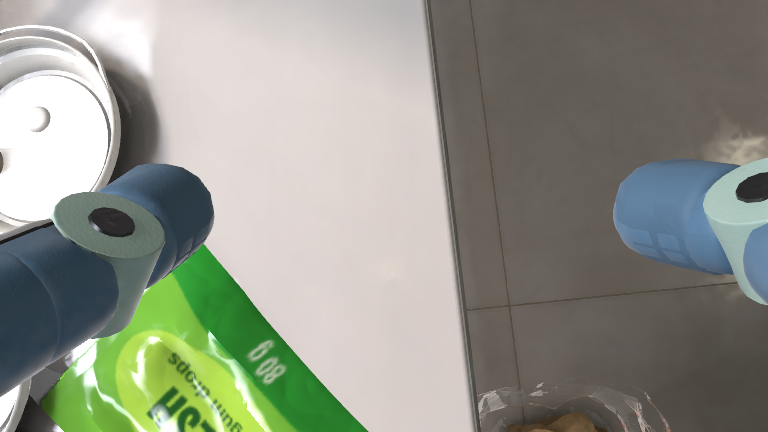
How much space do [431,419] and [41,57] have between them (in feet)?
0.77

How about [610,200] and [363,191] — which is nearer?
[363,191]

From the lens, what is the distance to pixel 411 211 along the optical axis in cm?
27.3

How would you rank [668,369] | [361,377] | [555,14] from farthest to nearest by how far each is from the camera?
1. [555,14]
2. [668,369]
3. [361,377]

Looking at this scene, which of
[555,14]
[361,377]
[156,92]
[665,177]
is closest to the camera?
[665,177]

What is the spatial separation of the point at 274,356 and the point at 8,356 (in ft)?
0.64

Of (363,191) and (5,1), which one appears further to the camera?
(5,1)

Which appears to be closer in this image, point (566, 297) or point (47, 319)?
point (47, 319)

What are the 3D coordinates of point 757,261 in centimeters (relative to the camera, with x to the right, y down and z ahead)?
(5.0, 0.6, 8.9)

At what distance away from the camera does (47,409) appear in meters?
0.28

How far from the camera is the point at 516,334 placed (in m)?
1.06

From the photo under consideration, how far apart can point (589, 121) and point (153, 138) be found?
920 millimetres

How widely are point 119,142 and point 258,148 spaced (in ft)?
0.20

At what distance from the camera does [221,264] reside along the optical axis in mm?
283

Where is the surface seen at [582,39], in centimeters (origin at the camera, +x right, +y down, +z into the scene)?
(33.4, -29.7, 111.7)

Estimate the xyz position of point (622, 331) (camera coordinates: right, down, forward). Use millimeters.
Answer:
(373, 181, 1038)

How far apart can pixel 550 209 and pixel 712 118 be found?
0.967 feet

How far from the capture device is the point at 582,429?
95.6cm

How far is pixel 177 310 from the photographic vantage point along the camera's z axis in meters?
0.27

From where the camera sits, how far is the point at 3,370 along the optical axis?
76 millimetres

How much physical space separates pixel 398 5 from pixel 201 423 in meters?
0.19

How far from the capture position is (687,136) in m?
1.07

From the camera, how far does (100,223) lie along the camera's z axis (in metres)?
0.10
